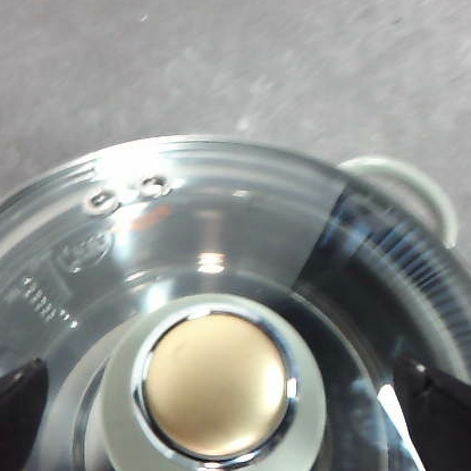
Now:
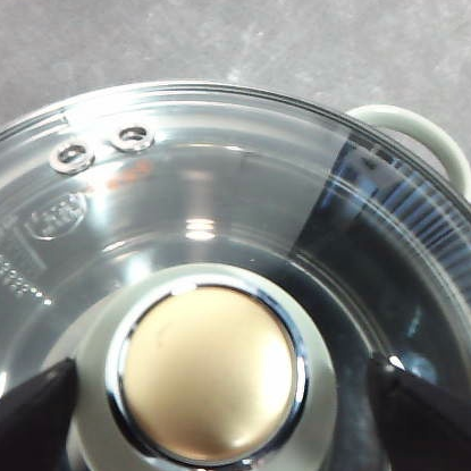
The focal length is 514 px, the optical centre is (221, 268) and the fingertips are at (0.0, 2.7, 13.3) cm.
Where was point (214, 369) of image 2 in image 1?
[221, 380]
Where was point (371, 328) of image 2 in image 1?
[367, 355]
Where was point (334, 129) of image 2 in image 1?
[332, 179]
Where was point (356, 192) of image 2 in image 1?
[353, 233]
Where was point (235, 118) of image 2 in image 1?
[243, 168]
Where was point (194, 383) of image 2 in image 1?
[205, 391]
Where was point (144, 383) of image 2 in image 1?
[163, 389]
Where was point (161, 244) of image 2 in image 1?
[177, 276]
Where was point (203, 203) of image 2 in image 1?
[215, 241]
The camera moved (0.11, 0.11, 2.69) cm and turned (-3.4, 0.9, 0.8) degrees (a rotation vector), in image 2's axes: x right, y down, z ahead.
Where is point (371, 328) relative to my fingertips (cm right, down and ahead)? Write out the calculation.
Match in image 1: (367, 355)
Lens distortion: small
Without the rotation = (367, 355) rotated by (3.4, -0.9, -0.8) degrees = (358, 322)
Shift in x = 358 - 371 = -13 px
Pixels from centre = 358 - 221 = 137 px
Depth = (focal length * move right - pixels from centre * move ahead) / shift = (514 * 0.11 - 137 * 2.69) / (-13) = (56.54 - 368.53) / (-13) = -311.99 / (-13) = 24.0 cm
Right of the camera = (x - centre x) * depth / focal length = (371 - 221) * 24.0 / 514 = 7.0 cm
Down from the camera = (y - centre y) * depth / focal length = (328 - 268) * 24.0 / 514 = 2.8 cm
From the fingertips = (right, down, depth) - fingertips = (7.0, 2.8, 24.0) - (0.0, 2.7, 13.3) = (7.0, 0.1, 10.7) cm
Would closing now pinch that exact spot? no
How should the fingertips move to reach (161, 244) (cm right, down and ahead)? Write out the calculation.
Match in image 1: (177, 276)
Lens distortion: small
Without the rotation = (177, 276) rotated by (3.4, -0.9, -0.8) degrees = (169, 246)
Shift in x = 169 - 161 = 8 px, too small to triangulate
Depth: about 23.1 cm
Right of the camera = (x - centre x) * depth / focal length = (161 - 221) * 23.1 / 514 = -2.7 cm
Down from the camera = (y - centre y) * depth / focal length = (244 - 268) * 23.1 / 514 = -1.1 cm
From the fingertips = (right, down, depth) - fingertips = (-2.7, -1.1, 23.1) - (0.0, 2.7, 13.3) = (-2.7, -3.8, 9.8) cm
Would closing now pinch that exact spot? no
